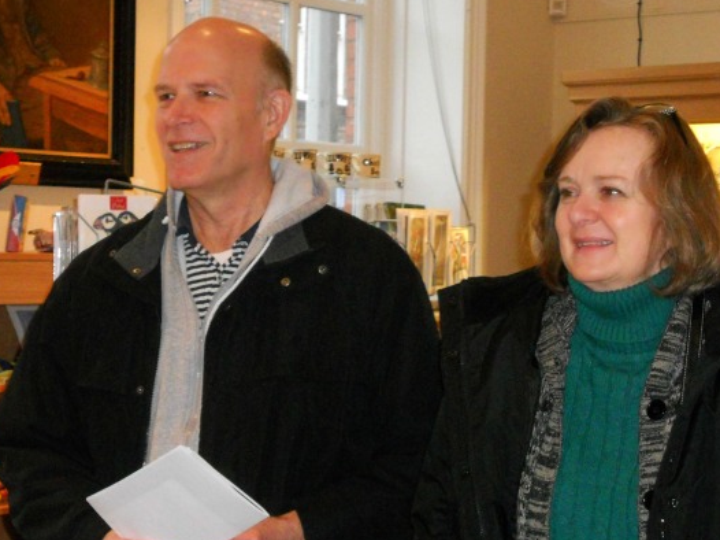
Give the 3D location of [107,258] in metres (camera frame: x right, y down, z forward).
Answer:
(-0.45, -0.02, 2.06)

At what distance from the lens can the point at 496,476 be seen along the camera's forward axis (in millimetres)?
1764

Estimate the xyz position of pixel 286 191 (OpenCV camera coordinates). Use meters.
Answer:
(-0.13, -0.14, 2.07)

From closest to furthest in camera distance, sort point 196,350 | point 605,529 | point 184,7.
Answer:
point 605,529 < point 196,350 < point 184,7

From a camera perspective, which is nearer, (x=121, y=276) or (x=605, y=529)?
(x=605, y=529)

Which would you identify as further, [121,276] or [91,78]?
[91,78]

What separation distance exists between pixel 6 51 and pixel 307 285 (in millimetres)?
1934

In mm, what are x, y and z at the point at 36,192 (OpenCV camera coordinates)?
(-1011, -242, 3616)

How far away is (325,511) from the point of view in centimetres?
187

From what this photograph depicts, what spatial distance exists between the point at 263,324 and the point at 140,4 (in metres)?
2.22

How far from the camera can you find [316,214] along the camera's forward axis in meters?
2.07

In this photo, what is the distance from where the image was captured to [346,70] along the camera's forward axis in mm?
5088

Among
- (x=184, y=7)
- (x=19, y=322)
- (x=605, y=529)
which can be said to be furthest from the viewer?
(x=184, y=7)

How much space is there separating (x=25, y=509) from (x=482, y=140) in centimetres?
344

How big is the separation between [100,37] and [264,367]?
2114mm

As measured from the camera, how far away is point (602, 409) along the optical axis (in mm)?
1710

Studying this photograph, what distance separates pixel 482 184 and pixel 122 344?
3.28 metres

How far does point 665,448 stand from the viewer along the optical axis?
5.30ft

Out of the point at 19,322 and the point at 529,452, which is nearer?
the point at 529,452

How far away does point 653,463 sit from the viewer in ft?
5.33

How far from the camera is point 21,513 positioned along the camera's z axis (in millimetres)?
1973

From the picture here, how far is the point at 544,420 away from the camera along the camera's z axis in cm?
176

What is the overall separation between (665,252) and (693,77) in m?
3.18
